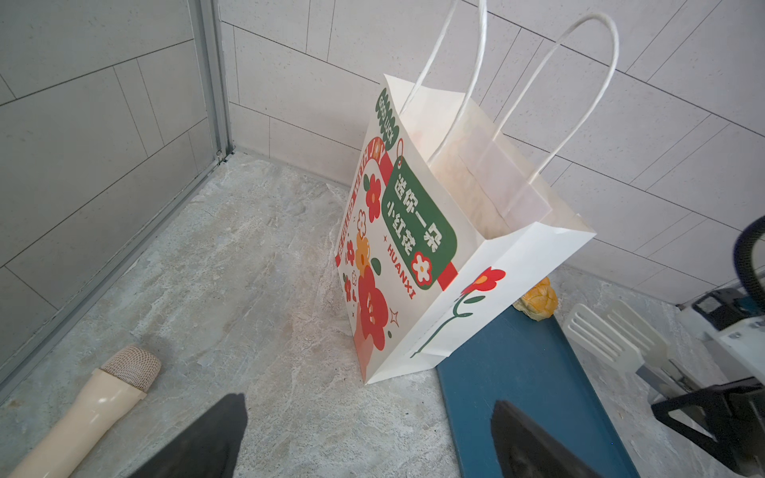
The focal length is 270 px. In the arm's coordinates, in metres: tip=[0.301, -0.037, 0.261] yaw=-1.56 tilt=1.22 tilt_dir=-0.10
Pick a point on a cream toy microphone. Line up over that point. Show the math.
Cream toy microphone: pixel (104, 397)
Where the gripper would land: below the image
Gap right in the image ≈ -0.192 m
Gap up in the image ≈ 0.054 m
Image right, in the arm's axes = (cos(yaw), sin(yaw)) = (cos(-1.56), sin(-1.56)) = (0.011, -1.000)
Image up, in the arm's axes = (-sin(yaw), cos(yaw)) = (1.000, 0.011)
Move = gap right × image right + gap up × image up = -0.192 × (0.011, -1.000) + 0.054 × (1.000, 0.011) = (0.052, 0.193) m
Target = tip + move = (0.301, -0.037) + (0.052, 0.193) = (0.353, 0.156) m
Length of the move = √(0.052² + 0.193²) = 0.200 m
Lined up before the move (within 0.02 m)? 0.200 ≥ 0.02, so no
